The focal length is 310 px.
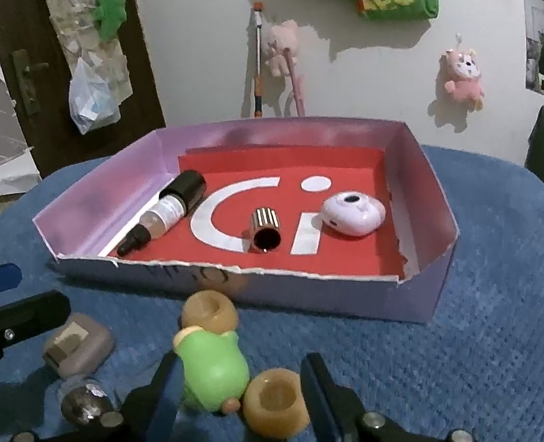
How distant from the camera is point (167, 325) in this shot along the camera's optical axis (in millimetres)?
192

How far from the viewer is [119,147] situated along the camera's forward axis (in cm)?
124.4

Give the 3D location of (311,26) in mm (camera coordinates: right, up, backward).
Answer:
(183, 836, -1126)

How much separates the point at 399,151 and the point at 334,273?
18.1cm

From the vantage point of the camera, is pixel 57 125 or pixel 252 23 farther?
pixel 252 23

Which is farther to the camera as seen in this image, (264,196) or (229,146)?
(229,146)

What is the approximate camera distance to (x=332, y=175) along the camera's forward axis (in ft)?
1.132

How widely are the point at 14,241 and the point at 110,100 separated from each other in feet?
2.890

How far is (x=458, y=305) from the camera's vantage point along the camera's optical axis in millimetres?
181

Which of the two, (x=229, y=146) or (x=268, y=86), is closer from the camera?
(x=229, y=146)

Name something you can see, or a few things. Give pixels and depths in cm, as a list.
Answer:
- shallow purple box (422, 295): 15.8 cm

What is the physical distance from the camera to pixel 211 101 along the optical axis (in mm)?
1453

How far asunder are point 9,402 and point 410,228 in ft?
1.159

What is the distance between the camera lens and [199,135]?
0.383 metres

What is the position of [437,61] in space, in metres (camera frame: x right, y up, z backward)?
(0.693, 0.700, -1.045)

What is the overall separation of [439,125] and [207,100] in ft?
3.554

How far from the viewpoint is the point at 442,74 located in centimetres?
106.7

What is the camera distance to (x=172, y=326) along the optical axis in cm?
19.1
